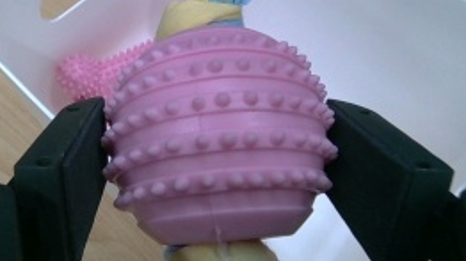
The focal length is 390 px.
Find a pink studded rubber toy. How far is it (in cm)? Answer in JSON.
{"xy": [217, 144], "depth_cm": 7.4}
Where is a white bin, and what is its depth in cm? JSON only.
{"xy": [417, 55], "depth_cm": 23.0}
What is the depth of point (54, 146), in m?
0.077
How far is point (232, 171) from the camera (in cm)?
7.4
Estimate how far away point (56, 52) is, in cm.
26.9
